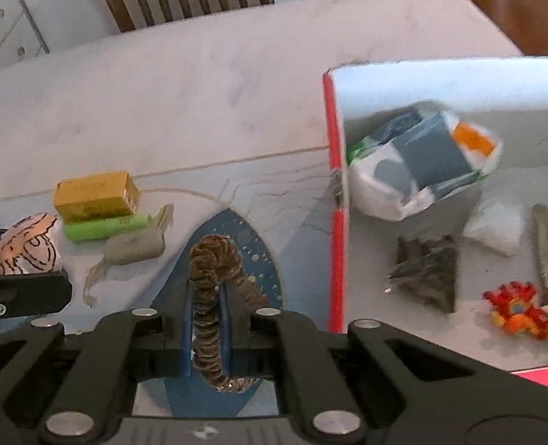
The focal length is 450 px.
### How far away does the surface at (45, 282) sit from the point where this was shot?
17.3cm, roughly.

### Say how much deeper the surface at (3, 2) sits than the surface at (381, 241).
Depth difference is 66.1cm.

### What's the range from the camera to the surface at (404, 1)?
Estimated at 54.0cm.

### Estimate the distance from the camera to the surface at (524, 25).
Somewhere near 172.7cm.

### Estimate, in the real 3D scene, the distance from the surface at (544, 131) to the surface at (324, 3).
Straight line: 36.0cm.

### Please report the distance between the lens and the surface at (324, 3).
About 56.0cm from the camera.

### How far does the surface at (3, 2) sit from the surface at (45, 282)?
It comes to 122.0cm.

